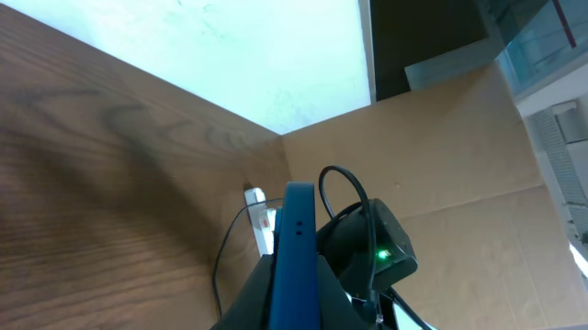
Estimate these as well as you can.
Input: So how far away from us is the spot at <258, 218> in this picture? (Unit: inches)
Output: 27.2 in
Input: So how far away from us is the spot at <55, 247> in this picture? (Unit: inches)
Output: 11.2 in
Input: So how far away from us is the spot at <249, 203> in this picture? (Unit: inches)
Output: 28.0 in
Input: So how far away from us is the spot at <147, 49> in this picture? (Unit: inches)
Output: 17.2 in
